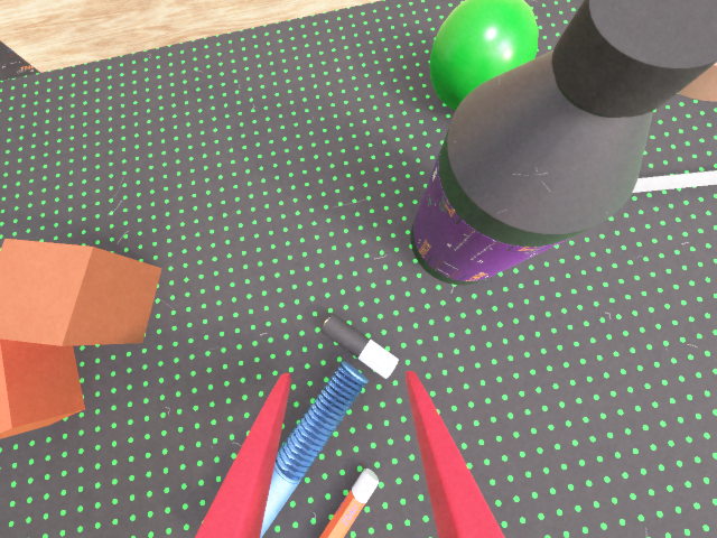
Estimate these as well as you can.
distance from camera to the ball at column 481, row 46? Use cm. about 16.7 cm
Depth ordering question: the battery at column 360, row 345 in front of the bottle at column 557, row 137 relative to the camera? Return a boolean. false
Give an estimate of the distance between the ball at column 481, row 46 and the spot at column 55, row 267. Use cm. about 26.7 cm
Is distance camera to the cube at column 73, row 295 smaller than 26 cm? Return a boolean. true
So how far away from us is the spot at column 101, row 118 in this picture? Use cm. about 23.9 cm
